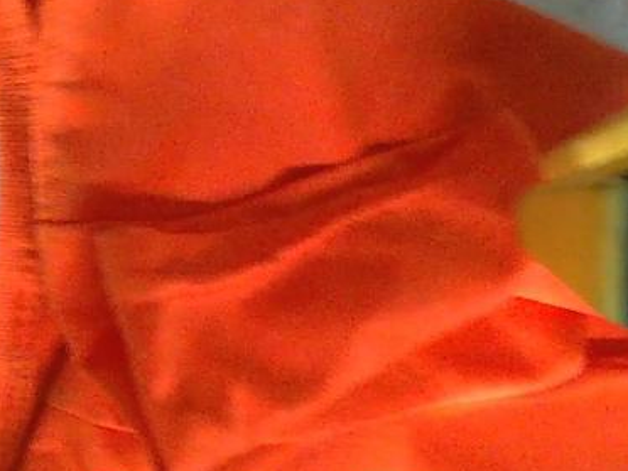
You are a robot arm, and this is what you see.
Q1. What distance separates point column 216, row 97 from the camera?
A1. Approximately 6.6 inches.

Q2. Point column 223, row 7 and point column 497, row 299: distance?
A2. It comes to 4.3 inches.

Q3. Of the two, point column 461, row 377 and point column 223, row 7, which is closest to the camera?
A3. That would be point column 223, row 7.

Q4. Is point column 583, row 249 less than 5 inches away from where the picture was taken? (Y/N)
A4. N

